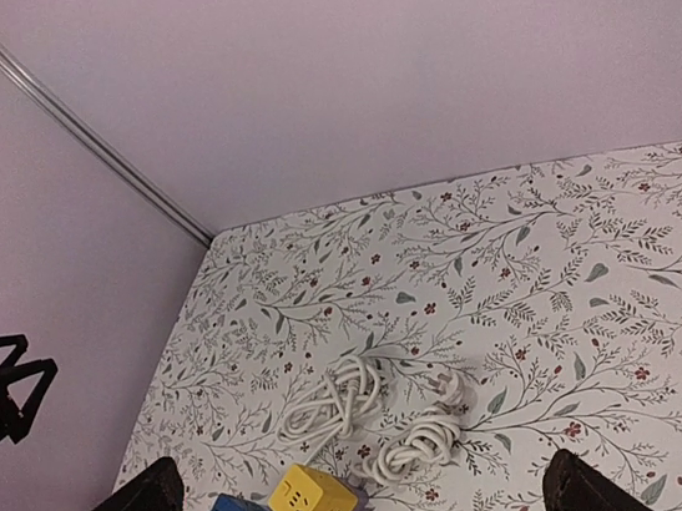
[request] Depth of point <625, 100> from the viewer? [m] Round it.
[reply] Somewhere near 0.44 m.
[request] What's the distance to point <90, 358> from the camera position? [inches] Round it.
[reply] Roughly 30 in from the viewpoint.
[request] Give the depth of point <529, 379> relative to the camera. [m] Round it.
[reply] Depth: 0.41 m.
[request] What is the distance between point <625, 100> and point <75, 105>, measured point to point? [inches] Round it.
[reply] It's about 38 in.
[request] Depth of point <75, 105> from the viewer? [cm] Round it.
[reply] Roughly 74 cm from the viewpoint.
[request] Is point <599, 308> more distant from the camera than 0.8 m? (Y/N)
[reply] N
